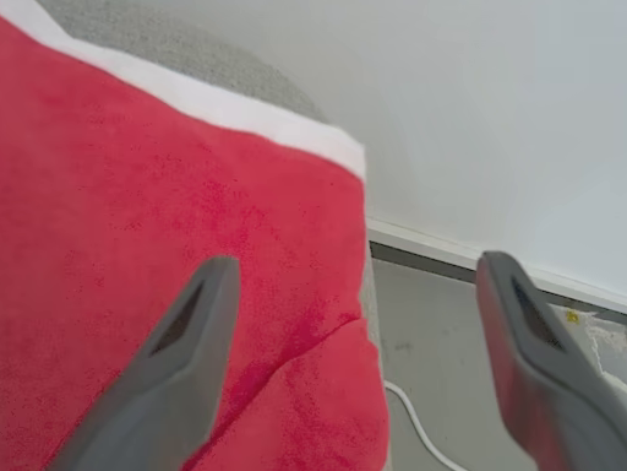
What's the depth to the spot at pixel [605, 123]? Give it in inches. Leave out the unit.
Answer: 18.6
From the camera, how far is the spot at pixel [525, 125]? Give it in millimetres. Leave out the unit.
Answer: 478
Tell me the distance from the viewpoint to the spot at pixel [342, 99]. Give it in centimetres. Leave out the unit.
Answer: 46.0
